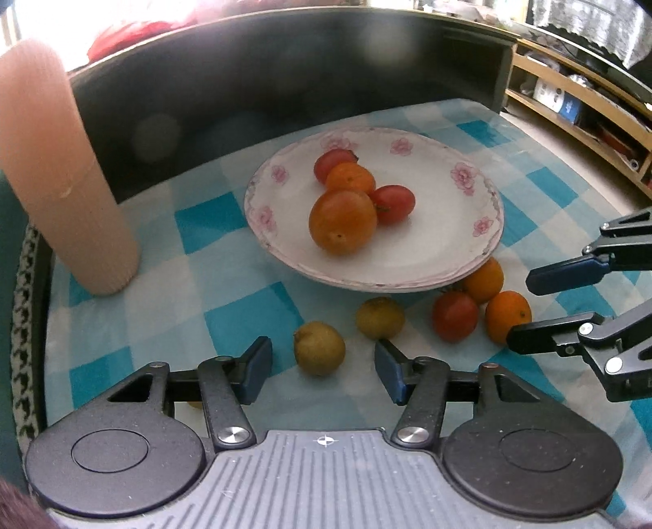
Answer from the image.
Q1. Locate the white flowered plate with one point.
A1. 440,252

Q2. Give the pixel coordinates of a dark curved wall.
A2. 285,73

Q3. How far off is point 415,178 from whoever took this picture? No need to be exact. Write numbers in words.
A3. two hundred thirty-six millimetres

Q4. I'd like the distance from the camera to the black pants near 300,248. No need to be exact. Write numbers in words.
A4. no black pants in this image

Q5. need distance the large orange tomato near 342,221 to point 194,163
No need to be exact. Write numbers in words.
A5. one hundred eighty-two millimetres

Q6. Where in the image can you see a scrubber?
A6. can't see any scrubber

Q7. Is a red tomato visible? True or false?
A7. true

